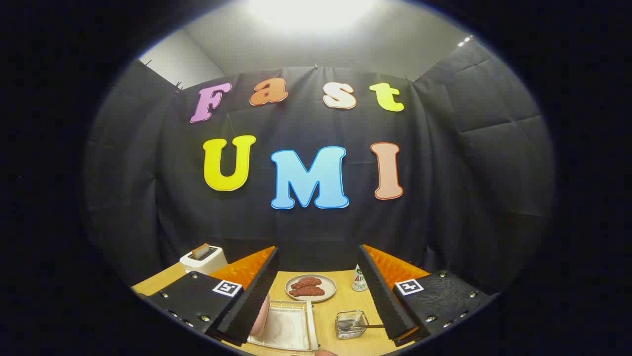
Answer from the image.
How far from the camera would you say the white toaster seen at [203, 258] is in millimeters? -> In camera coordinates, the white toaster seen at [203, 258] has a depth of 417 millimeters.
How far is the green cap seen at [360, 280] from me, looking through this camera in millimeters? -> From the lens, the green cap seen at [360, 280] is about 459 millimeters away.
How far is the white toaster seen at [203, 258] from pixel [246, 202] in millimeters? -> The vector from the white toaster seen at [203, 258] to pixel [246, 202] has a length of 353 millimeters.
